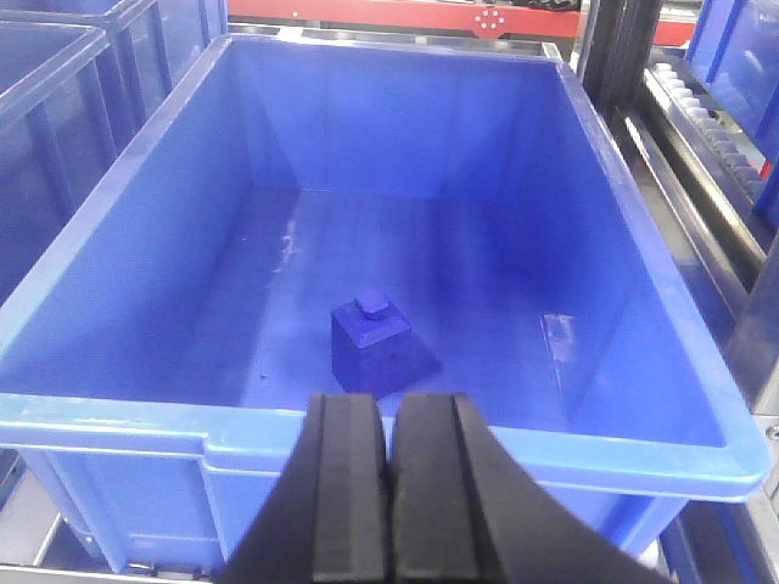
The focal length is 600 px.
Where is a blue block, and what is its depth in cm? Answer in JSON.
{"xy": [371, 333], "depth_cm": 42.5}
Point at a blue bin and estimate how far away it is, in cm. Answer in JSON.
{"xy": [309, 173], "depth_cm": 69.1}
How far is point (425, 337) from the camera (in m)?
0.519
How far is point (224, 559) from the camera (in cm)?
33.6
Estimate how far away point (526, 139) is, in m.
0.658
